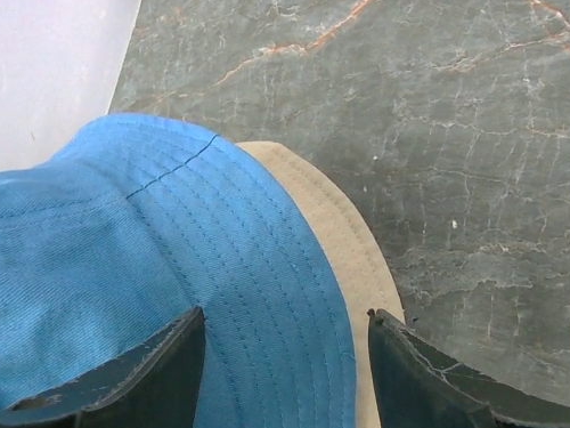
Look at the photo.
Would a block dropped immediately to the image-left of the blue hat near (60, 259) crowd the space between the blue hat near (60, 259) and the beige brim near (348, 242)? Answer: no
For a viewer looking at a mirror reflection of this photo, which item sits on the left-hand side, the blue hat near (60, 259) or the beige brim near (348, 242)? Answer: the beige brim
